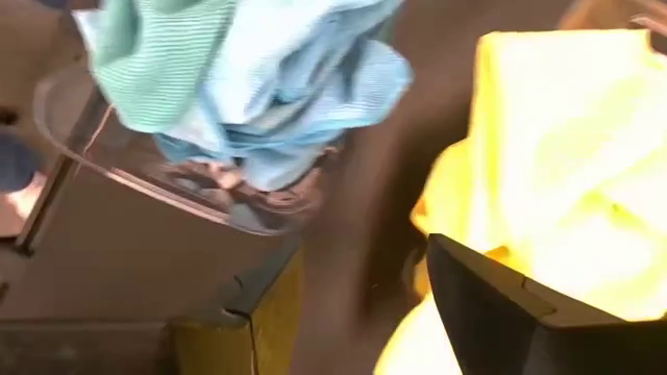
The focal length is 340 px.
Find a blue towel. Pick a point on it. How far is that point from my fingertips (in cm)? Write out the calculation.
Where the fingertips would meet: pixel (366, 246), depth ≈ 10.9 cm
Blue towel: pixel (306, 81), depth ≈ 16.5 cm
Ahead = object depth - fingertip depth = 16.5 - 10.9 = 5.6 cm
Right of the fingertips ≈ -2.4 cm
Down from the fingertips ≈ -7.2 cm
Straight-line distance = √(ahead² + right² + down²) = √(5.6² + (-2.4)² + (-7.2)²) = 9.4 cm
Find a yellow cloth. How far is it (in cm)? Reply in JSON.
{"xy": [545, 192], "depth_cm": 16.6}
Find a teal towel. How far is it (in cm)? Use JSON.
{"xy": [161, 36], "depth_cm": 17.3}
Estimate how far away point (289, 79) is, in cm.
16.5
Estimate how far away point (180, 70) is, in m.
0.174
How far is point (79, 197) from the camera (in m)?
0.289
